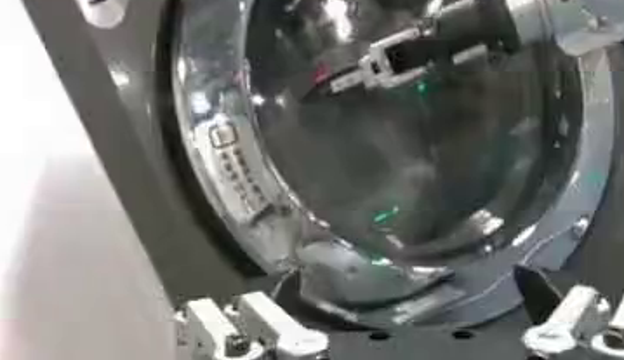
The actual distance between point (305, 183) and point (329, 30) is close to 18.2cm.
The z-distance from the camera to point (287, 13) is 66.3cm.
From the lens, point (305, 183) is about 65.0cm away.
